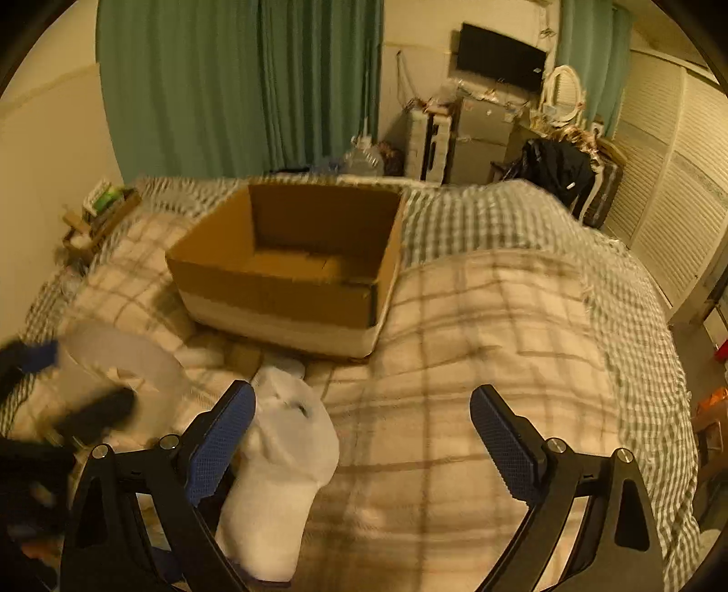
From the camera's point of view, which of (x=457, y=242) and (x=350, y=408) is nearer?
(x=350, y=408)

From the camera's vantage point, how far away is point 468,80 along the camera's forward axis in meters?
1.523

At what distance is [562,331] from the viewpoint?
239mm

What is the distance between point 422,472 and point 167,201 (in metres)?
0.541

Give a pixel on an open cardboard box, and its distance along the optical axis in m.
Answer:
(272, 295), 0.224 m

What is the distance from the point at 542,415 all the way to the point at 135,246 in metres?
0.519

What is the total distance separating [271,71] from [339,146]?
0.898 m

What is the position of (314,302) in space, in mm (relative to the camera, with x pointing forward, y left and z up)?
(219, 39, 2)

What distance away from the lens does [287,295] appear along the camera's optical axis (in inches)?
8.64

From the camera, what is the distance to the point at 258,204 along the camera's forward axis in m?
0.368

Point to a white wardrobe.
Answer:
[673,204]

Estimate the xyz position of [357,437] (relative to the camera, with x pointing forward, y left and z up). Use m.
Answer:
(0.181, 0.004, -0.092)

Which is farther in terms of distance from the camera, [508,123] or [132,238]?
[508,123]

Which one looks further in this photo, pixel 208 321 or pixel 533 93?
pixel 533 93

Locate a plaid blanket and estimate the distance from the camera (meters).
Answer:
(478, 341), 0.235 meters

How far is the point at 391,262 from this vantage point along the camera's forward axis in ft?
0.924

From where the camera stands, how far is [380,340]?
291 mm

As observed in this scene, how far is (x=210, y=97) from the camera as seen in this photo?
106.1 centimetres

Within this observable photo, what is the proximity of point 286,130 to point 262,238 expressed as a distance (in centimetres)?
211.2

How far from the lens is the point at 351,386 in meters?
0.240

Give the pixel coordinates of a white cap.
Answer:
(281, 456)
